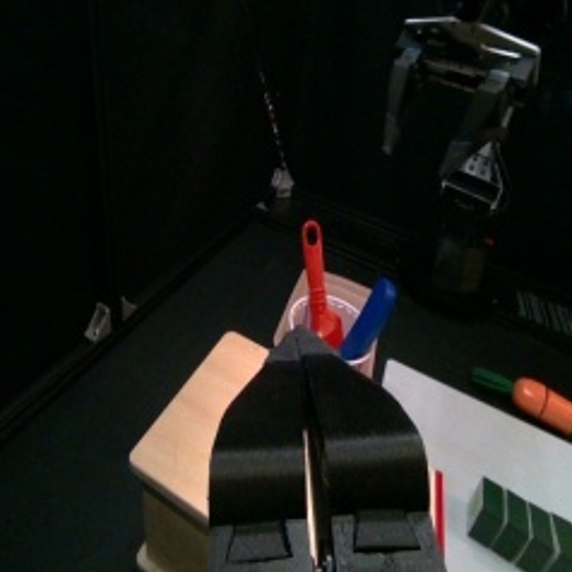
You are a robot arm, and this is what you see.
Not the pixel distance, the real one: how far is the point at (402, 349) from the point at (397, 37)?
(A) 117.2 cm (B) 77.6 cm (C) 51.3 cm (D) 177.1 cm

C

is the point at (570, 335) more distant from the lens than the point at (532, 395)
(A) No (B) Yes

B

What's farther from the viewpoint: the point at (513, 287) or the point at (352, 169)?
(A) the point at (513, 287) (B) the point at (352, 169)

B

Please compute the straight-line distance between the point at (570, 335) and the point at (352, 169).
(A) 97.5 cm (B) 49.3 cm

B

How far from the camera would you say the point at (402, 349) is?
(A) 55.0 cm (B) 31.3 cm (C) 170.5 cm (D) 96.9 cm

A

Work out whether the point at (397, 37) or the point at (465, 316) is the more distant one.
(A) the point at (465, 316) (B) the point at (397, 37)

B

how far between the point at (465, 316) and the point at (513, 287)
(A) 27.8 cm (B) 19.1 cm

B

